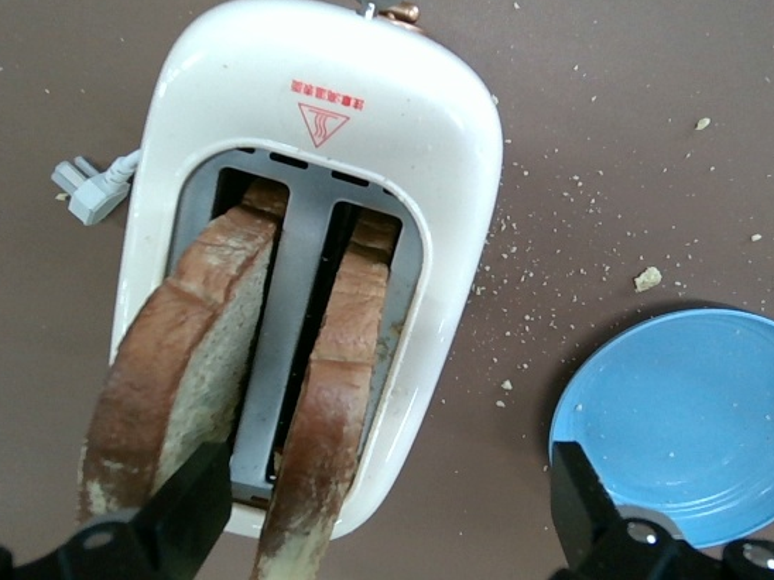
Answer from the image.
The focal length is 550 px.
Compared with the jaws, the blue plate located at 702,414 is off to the right.
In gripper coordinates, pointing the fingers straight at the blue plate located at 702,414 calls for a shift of 0.209 m to the right and 0.079 m down.
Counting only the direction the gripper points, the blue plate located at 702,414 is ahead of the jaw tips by 0.224 m.
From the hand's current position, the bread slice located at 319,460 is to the left.
